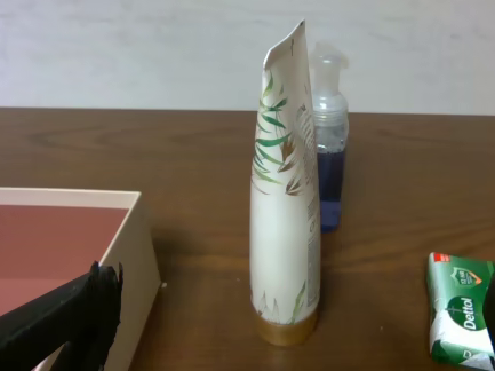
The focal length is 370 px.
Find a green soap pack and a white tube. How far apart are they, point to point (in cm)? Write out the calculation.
Green soap pack: pixel (463, 325), depth: about 25.0 cm
White tube: pixel (285, 188), depth: about 19.9 cm
Gap in the image plane: about 15.3 cm
Depth gap = 25.0 - 19.9 = 5.1 cm
Distance = sqrt(gap in the image plane^2 + depth gap^2) = sqrt(15.3^2 + 5.1^2) = 16.1 cm
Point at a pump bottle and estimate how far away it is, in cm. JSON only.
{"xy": [327, 131], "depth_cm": 32.0}
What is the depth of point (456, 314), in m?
0.259
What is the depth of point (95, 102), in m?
0.588
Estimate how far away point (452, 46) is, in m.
0.569
